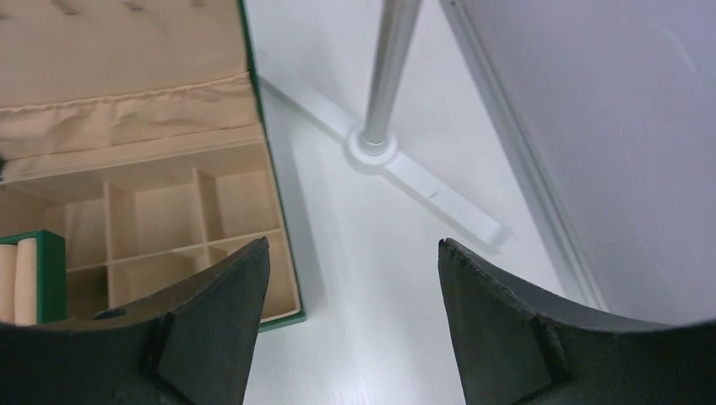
**What's the z-distance of the spot at pixel <40, 73> from the camera?**
26.6 cm

**How far away from the viewer does the spot at pixel <410, 19> sit?**
22.4 cm

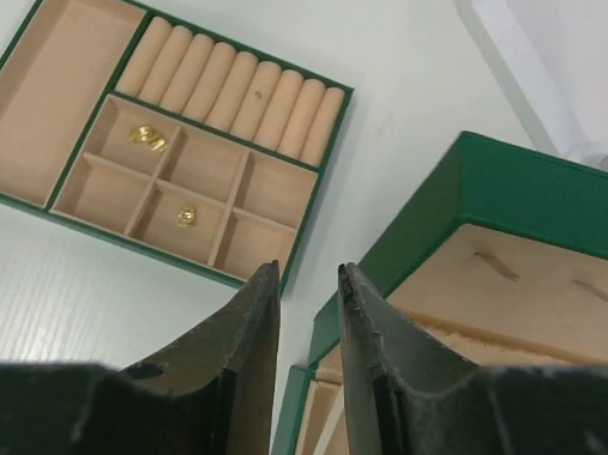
**What's the z-distance of the spot at pixel <41, 270> from the camera?**
31.6 cm

**How far away from the viewer does the spot at pixel <110, 213> sit?**
32.6 cm

